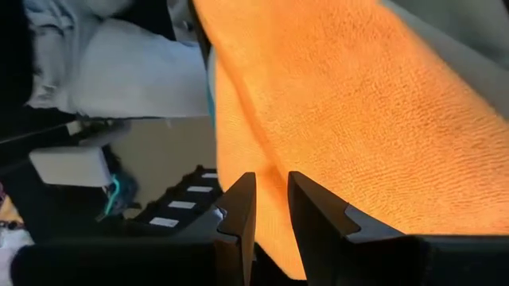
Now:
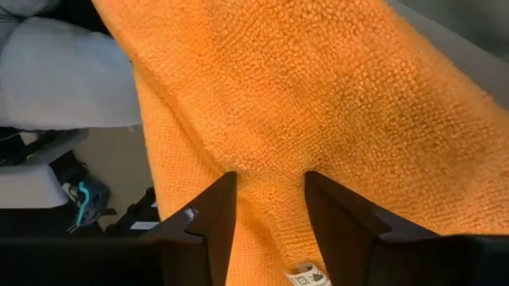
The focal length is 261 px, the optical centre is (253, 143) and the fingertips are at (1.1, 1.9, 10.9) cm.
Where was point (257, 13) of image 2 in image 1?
[308, 20]
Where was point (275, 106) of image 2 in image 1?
[311, 86]
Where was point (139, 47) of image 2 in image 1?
[223, 38]
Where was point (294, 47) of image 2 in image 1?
[332, 45]
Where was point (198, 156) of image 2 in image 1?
[250, 123]
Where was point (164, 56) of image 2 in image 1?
[238, 46]
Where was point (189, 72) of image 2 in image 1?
[254, 59]
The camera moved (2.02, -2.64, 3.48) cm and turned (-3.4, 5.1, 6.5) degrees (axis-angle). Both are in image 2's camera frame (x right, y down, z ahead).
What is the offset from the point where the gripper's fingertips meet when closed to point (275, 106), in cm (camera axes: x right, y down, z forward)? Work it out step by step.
In image 1: (311, 86)
Lens distortion: small
With the camera's turn undone = (311, 86) rotated by (3.4, -5.1, -6.5) degrees = (280, 66)
Shift in y = 66 − 106 = -40 px
Pixels from centre = 66 − 143 = -77 px
Depth = (focal length × move down − pixels from centre × move ahead) / shift = (261 × (-2.64) − (-77) × 3.48) / (-40) = (-689.04 − (-267.96)) / (-40) = -421.08 / (-40) = 10.5 cm
Right of the camera = (x − centre x) × depth / focal length = (275 − 253) × 10.5 / 261 = 0.9 cm
Down from the camera = (y − centre y) × depth / focal length = (106 − 143) × 10.5 / 261 = -1.5 cm
From the fingertips = (right, down, depth) − fingertips = (0.9, -1.5, 10.5) − (1.1, 1.9, 10.9) = (-0.2, -3.4, -0.4) cm
Between the fingers? no
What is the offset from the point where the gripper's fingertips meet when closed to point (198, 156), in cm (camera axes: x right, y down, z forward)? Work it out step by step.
In image 1: (250, 123)
Lens distortion: small
With the camera's turn undone = (250, 123) rotated by (3.4, -5.1, -6.5) degrees = (223, 109)
Shift in y = 109 − 156 = -47 px
Pixels from centre = 109 − 143 = -34 px
Depth = (focal length × move down − pixels from centre × move ahead) / shift = (261 × (-2.64) − (-34) × 3.48) / (-47) = (-689.04 − (-118.32)) / (-47) = -570.72 / (-47) = 12.1 cm
Right of the camera = (x − centre x) × depth / focal length = (198 − 253) × 12.1 / 261 = -2.5 cm
Down from the camera = (y − centre y) × depth / focal length = (156 − 143) × 12.1 / 261 = 0.6 cm
From the fingertips = (right, down, depth) − fingertips = (-2.5, 0.6, 12.1) − (1.1, 1.9, 10.9) = (-3.6, -1.3, 1.2) cm
Between the fingers? no
